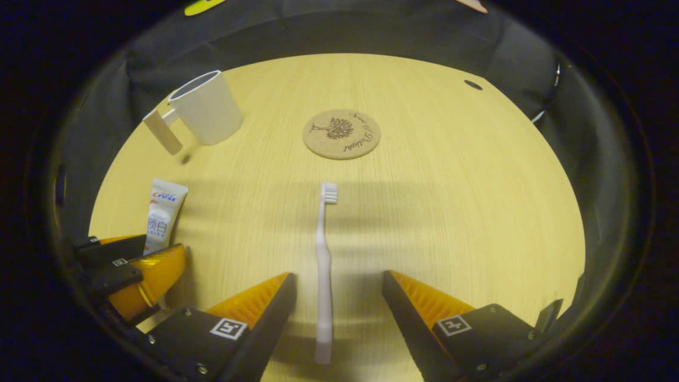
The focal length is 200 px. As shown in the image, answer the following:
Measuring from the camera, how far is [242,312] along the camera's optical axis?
3.14 inches

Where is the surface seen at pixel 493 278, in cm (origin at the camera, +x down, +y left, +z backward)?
(8.9, -15.4, -13.0)

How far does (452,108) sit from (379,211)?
0.834 ft

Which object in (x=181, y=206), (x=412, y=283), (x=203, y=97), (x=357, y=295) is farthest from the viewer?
(x=181, y=206)

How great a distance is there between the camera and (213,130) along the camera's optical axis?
0.695 ft

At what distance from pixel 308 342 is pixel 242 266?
99 millimetres

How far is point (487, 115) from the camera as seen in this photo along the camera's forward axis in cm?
26.2

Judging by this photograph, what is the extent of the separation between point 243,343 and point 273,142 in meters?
0.238

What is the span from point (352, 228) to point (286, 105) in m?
0.244

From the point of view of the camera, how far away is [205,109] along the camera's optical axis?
0.175m

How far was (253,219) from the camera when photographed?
18.0 cm

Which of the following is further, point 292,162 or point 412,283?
point 292,162

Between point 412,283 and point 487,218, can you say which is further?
point 487,218

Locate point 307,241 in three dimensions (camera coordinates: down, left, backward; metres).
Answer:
(0.050, 0.028, -0.167)

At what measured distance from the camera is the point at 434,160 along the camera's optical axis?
209mm

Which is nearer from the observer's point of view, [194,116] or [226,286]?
[226,286]

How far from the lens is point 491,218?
164 millimetres

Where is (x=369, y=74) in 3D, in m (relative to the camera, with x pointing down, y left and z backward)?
(-0.274, -0.061, -0.338)

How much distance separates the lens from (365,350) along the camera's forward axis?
11.1 cm

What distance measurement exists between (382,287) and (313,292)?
0.058 meters

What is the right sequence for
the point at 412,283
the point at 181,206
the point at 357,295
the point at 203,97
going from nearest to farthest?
the point at 412,283, the point at 357,295, the point at 203,97, the point at 181,206

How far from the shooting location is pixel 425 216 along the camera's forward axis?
17.3 centimetres
